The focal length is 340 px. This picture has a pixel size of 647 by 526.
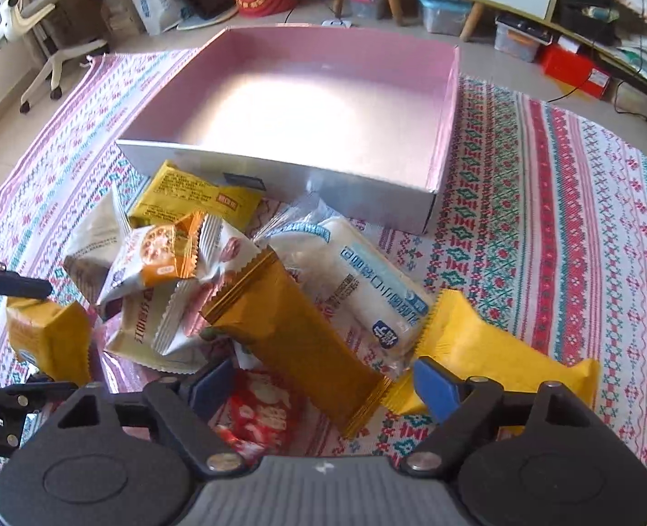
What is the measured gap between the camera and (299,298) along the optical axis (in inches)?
6.07

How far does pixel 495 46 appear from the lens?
86.7cm

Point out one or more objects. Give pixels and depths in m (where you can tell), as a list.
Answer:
- office chair [56, 59]
- red candy [257, 417]: 0.146 m
- gold-brown bar packet [294, 339]: 0.153 m
- empty pink-lined box [444, 111]
- yellow packet [509, 361]: 0.140 m
- white-blue packet [371, 279]: 0.181 m

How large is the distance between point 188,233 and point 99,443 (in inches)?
5.45

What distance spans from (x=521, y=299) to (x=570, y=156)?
6.77 inches

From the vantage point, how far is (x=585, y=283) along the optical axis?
19.4 centimetres

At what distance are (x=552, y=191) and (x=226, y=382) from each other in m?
0.274

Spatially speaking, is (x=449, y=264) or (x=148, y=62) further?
(x=148, y=62)

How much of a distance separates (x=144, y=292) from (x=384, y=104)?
0.818ft

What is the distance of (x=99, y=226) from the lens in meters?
0.199

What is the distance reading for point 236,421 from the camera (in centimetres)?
14.6

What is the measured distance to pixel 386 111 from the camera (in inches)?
10.92

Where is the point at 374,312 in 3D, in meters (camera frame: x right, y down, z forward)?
(0.028, 0.027, 0.182)

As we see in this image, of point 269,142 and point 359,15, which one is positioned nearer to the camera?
point 269,142

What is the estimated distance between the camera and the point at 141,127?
25.5 centimetres

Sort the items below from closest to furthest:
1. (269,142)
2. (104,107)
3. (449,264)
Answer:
(449,264) < (269,142) < (104,107)

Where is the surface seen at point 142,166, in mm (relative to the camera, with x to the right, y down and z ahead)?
(-157, -86, 257)

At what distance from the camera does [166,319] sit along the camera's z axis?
0.151 m
